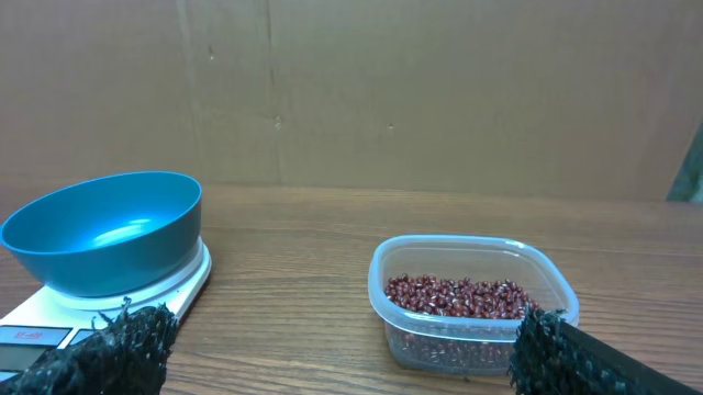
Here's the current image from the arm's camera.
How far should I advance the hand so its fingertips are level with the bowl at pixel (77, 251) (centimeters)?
16.1 centimeters or so.

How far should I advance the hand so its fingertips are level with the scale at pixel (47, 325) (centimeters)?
16.2 centimeters or so.

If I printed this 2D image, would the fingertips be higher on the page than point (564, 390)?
Yes.

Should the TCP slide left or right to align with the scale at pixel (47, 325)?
I'm going with left.

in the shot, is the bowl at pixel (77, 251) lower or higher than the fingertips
The bowl at pixel (77, 251) is higher in the shot.

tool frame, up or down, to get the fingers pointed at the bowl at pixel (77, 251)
To aim directly at the bowl at pixel (77, 251), the end effector must shift, in its own frame, down.

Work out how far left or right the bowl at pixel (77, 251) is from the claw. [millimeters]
Should be 214 millimeters to the left.

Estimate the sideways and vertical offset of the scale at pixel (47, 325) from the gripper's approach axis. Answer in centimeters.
Shift 26.6 centimeters to the left and 16.2 centimeters down.

